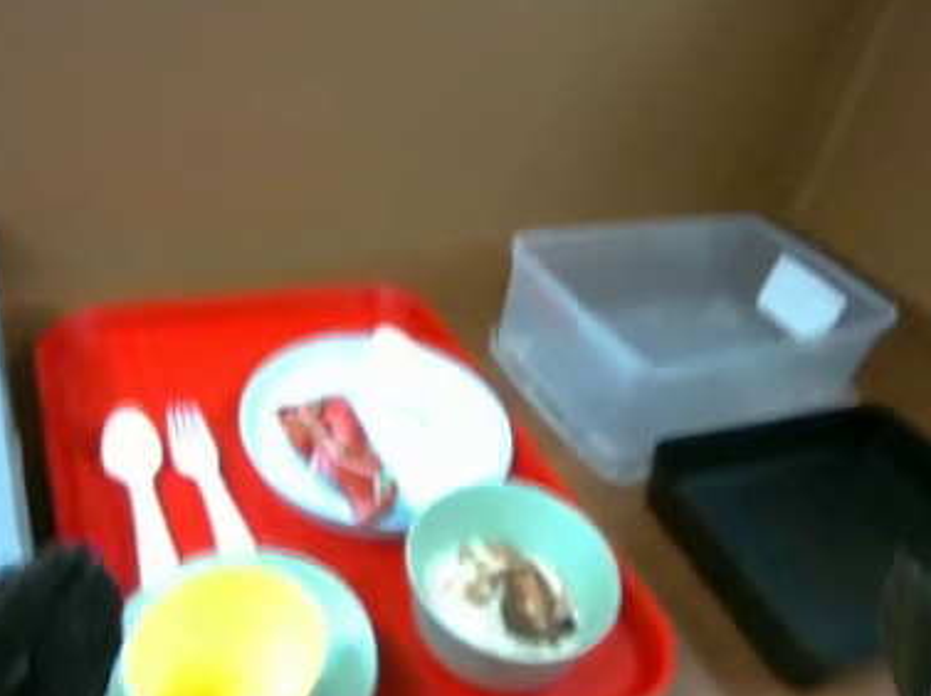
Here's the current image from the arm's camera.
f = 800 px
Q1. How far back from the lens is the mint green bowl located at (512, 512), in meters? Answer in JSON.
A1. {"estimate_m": 0.487}

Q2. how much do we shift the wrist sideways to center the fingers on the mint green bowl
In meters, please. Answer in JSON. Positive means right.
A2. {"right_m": 0.007}

